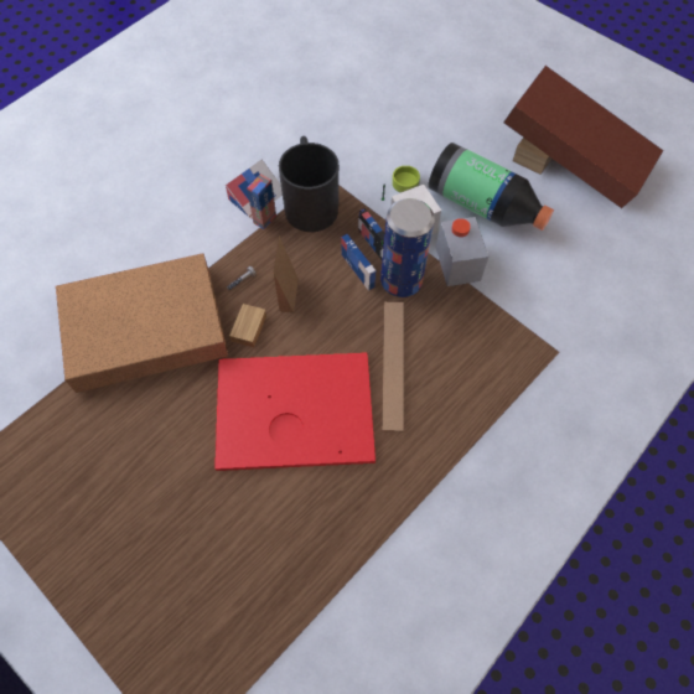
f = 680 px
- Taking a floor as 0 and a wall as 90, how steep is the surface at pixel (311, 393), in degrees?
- 0°
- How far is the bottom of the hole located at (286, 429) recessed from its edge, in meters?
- 0.005 m
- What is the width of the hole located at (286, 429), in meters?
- 0.039 m
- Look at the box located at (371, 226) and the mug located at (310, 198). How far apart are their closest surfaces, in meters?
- 0.034 m
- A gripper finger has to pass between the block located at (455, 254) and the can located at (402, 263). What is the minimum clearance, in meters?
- 0.029 m
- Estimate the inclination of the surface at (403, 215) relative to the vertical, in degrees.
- 90°
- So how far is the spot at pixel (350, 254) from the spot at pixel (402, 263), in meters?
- 0.093 m
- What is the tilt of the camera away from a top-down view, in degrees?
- 27°
